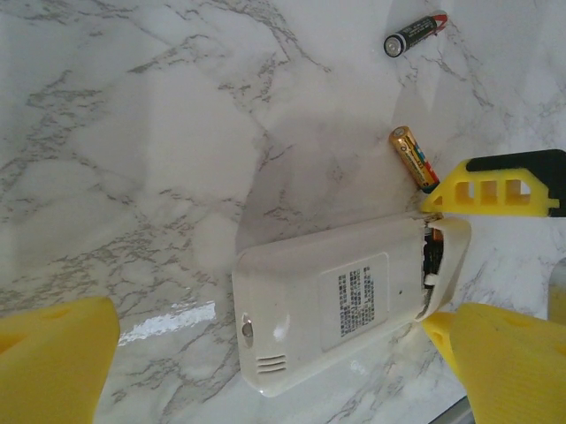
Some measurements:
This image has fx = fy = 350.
<question>Please provide the camera-relative position of the white remote as an (x, y, z) triple in centimeters, using the convention x right, y up, z backward.</question>
<answer>(2.3, -3.7, -13.7)</answer>
